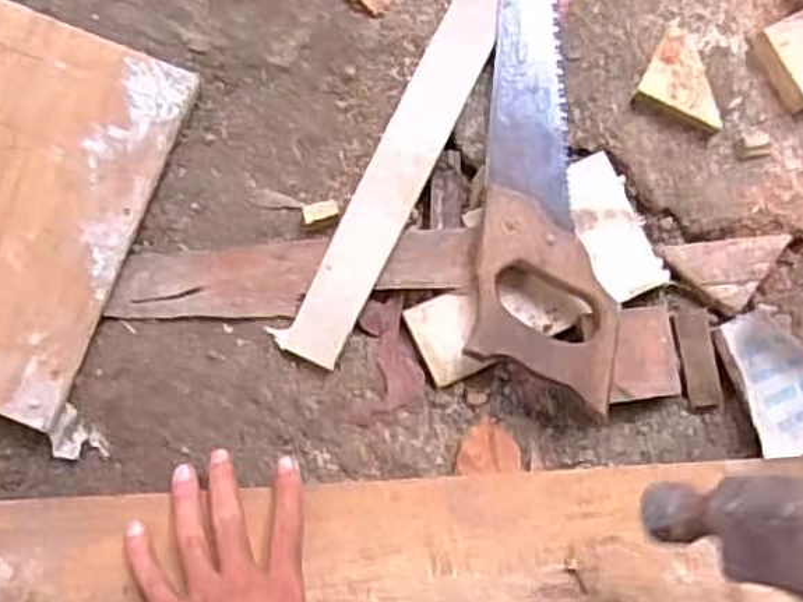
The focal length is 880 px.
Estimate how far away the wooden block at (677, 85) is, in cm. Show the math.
Opposite edges: (635, 87), (721, 123)
Physical size ≈ 6.5 cm
Apparent size = √((721 - 635)² + (123 - 87)²) = 93 px
Depth = focal length · physical size / apparent size = 880 · 6.5 / 93 = 61.5 cm
